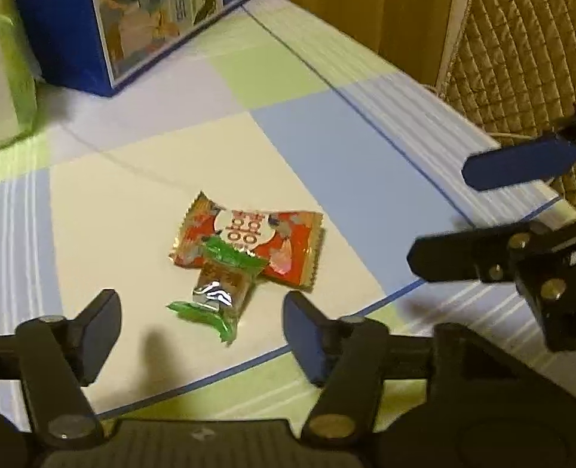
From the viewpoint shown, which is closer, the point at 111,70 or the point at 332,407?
the point at 332,407

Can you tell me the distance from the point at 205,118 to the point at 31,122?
12.9cm

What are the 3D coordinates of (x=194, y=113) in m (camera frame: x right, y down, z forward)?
(-0.066, -0.086, 0.305)

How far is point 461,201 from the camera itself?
260 mm

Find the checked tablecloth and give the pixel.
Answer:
(155, 182)

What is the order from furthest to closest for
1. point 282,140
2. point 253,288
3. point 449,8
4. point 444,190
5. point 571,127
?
point 449,8 > point 282,140 > point 444,190 > point 253,288 > point 571,127

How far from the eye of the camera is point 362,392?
7.5 centimetres

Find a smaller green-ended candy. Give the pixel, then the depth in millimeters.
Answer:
(218, 293), 195 millimeters

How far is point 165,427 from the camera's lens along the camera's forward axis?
61mm

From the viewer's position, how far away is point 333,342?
10.6cm

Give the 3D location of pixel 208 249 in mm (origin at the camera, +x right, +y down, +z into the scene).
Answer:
(-37, 7, 205)

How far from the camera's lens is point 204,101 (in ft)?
1.035

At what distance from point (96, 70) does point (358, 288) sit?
24.8 centimetres

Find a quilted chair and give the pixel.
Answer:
(561,9)

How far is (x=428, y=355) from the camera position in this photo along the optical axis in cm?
9.2

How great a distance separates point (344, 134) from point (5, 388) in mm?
253

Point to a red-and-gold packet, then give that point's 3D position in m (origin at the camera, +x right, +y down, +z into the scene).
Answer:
(263, 239), at (-0.012, 0.002, 0.210)

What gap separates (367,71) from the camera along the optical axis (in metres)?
0.362

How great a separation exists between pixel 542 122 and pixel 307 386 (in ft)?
2.135

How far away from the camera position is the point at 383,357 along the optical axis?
8.9 cm

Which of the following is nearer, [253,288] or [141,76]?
[253,288]
